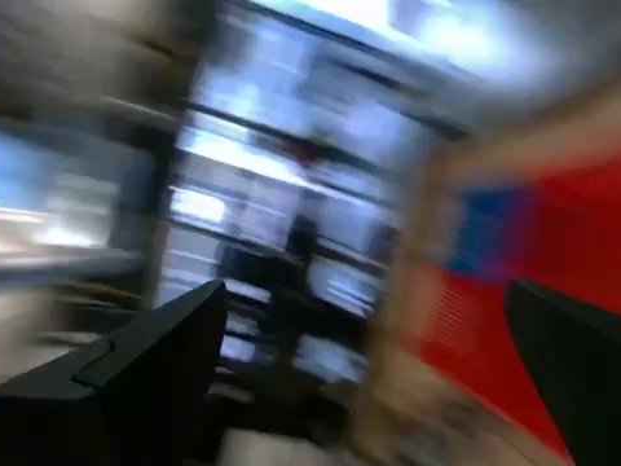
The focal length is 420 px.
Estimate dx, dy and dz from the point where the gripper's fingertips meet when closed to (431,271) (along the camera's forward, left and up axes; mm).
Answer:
(410, -135, -29)

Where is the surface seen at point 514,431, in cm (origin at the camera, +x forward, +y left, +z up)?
(34.2, -17.2, -16.7)

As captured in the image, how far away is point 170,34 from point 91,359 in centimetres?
217.2

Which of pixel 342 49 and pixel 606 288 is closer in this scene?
pixel 606 288

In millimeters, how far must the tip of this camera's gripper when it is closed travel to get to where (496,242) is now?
305

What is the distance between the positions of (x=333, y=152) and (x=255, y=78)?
51.3cm

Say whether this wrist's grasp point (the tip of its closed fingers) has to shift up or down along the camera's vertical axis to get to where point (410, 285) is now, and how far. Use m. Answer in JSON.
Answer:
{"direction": "down", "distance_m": 0.053}

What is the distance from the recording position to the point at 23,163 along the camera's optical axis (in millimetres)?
1692

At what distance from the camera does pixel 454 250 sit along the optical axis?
416 mm

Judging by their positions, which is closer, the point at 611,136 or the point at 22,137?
the point at 611,136

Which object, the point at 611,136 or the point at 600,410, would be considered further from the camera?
the point at 611,136

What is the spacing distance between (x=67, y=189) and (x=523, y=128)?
1.801m

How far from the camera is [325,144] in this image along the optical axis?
6.645 ft

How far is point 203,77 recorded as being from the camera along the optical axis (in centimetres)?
199.6

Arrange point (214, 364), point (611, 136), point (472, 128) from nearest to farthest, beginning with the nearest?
point (214, 364), point (611, 136), point (472, 128)

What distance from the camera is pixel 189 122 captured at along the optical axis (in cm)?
197.5

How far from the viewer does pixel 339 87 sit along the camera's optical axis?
2.047m

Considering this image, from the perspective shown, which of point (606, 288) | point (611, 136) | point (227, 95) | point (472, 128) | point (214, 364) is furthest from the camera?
point (227, 95)

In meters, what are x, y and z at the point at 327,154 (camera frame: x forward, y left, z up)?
(2.028, -0.088, 0.376)

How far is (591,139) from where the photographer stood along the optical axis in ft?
1.087

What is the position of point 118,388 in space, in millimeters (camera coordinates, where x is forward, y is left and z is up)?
(64, 28, -23)

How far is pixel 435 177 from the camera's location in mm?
581

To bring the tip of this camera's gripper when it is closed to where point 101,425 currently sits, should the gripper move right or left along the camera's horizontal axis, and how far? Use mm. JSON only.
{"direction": "left", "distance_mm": 46}

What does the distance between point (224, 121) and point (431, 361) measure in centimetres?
180.8

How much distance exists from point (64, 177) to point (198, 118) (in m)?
0.614

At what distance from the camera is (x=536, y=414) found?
0.267 m

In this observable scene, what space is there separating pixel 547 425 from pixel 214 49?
209.7 centimetres
